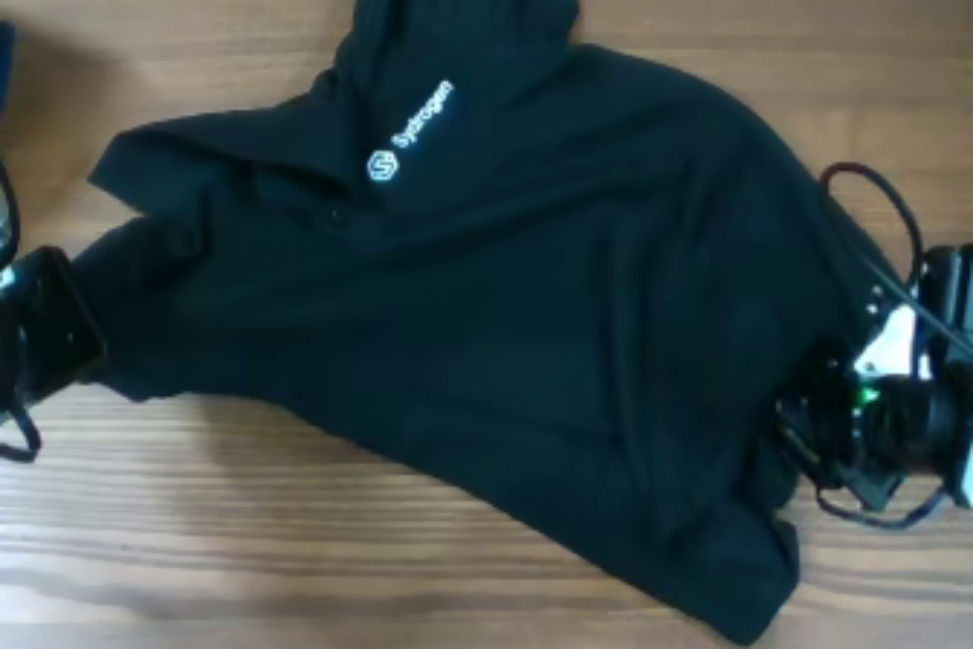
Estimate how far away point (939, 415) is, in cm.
65.3
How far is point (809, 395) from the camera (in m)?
0.80
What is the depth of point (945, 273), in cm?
73.3
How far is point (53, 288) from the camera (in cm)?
67.9
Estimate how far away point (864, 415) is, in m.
0.77
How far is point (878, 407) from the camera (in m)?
0.77
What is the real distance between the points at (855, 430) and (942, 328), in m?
0.08
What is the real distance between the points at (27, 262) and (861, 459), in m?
0.49
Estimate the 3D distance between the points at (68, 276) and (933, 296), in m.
0.47
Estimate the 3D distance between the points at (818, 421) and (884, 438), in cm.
5.4
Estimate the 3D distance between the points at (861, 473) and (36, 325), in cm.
49.9
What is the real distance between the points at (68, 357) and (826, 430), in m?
0.45
